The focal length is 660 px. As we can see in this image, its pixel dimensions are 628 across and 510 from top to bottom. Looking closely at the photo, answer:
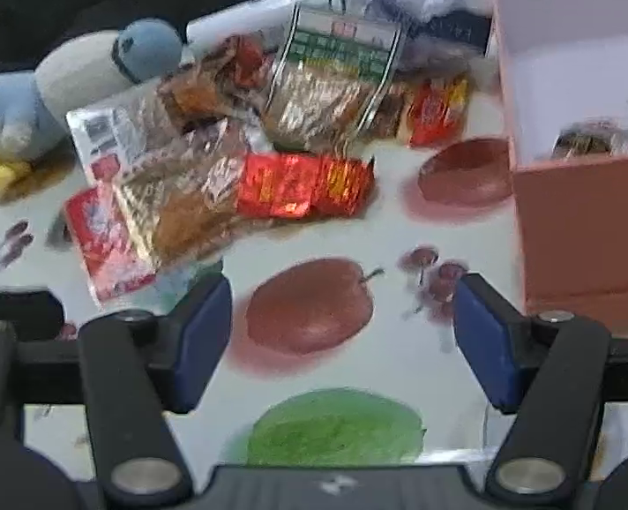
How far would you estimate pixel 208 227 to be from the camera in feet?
1.61

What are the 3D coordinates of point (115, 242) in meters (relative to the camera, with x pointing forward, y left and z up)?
(0.489, 0.153, 0.007)

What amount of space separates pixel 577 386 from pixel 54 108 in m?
0.62

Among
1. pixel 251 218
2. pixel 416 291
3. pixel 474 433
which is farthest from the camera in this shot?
pixel 251 218

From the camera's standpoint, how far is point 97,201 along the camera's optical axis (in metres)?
0.51

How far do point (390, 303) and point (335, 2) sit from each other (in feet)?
1.16

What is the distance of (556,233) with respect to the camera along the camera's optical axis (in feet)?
0.94

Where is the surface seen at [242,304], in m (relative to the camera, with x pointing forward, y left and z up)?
(0.433, 0.047, -0.034)

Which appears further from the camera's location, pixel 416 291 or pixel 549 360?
pixel 416 291

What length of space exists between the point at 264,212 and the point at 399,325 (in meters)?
0.15

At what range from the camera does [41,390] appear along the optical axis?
0.09 metres

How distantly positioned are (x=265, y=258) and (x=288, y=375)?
0.11 metres

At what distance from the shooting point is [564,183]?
0.26 m

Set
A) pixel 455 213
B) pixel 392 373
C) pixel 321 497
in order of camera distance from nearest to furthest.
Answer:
pixel 321 497, pixel 392 373, pixel 455 213

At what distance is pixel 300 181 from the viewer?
0.49 metres

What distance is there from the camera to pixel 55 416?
0.39 m

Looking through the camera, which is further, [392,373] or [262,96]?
[262,96]

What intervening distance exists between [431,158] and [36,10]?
60.4 centimetres

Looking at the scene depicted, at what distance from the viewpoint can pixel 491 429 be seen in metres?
0.31

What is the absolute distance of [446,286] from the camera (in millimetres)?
393

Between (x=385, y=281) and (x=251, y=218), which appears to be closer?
(x=385, y=281)

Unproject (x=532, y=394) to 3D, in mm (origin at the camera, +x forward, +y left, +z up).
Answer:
(76, -26, -18)

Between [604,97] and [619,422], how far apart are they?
0.973 feet
